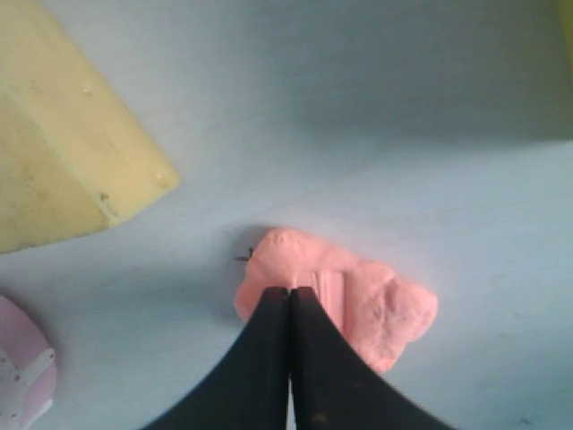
Question: Compute the depth of the spot at (483, 150) in camera coordinates. Give it in metres. Digits only.
Answer: 0.120

Question: Compute the depth of the lumpy clay at (376, 304) in camera coordinates. Give it in metres. Digits only.
Answer: 0.129

Question: Compute the depth of the spot at (195, 282) in camera coordinates. Give it in metres. Digits only.
Answer: 0.155

Question: Compute the depth of the spot at (515, 233) in camera coordinates. Give it in metres. Digits only.
Answer: 0.128

Question: Compute the depth of the spot at (201, 159) in camera coordinates. Give it in metres. Digits only.
Answer: 0.136

Question: Compute the depth of the spot at (82, 306) in camera coordinates. Give it in metres. Digits only.
Answer: 0.169

Question: Can you estimate how far the lumpy clay at (376, 304) is from the spot at (201, 159), in metres? Digits only.
Answer: 0.068

Question: distance from camera to the spot at (423, 382), in metres? Digits only.
Answer: 0.154

